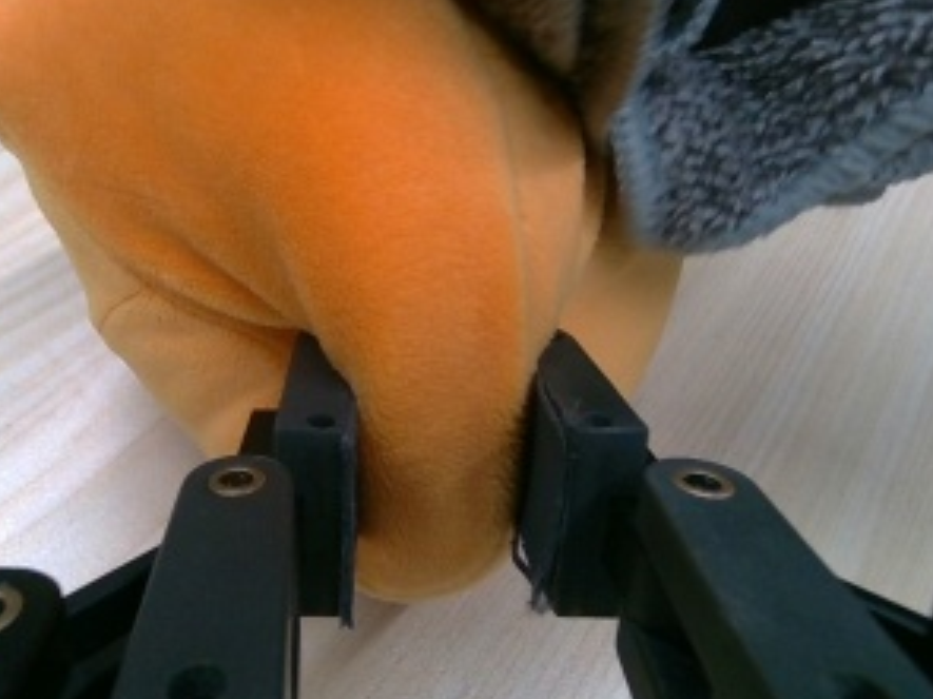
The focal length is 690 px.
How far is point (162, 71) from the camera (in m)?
0.10
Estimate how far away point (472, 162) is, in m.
0.09
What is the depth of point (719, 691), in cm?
5.3
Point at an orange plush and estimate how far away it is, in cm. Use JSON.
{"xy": [311, 169], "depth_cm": 8.8}
